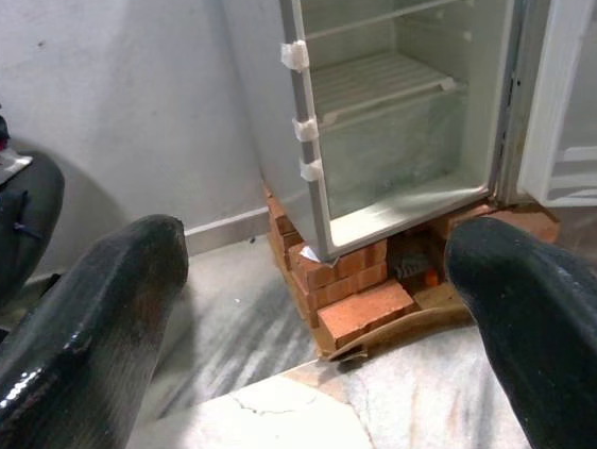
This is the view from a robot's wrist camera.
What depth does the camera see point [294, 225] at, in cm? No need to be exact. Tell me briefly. Point [294, 225] sits about 98 centimeters away.
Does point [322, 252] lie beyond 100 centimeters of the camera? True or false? false
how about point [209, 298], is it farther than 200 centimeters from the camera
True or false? false
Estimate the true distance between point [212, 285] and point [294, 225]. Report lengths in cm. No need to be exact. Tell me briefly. 33 centimeters or so.
